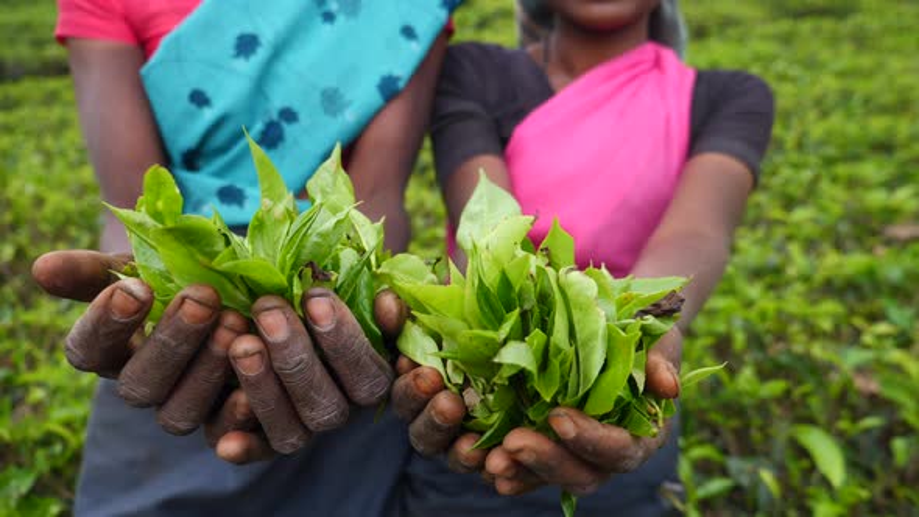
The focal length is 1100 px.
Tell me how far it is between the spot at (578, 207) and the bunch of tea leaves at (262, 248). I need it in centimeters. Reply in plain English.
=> 38.4 cm or so.
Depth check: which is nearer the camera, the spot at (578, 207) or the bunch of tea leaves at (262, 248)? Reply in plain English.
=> The bunch of tea leaves at (262, 248) is closest.
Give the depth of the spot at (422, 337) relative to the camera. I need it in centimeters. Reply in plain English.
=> Roughly 76.1 cm.
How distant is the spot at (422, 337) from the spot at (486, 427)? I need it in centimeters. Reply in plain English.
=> About 7.7 cm apart.
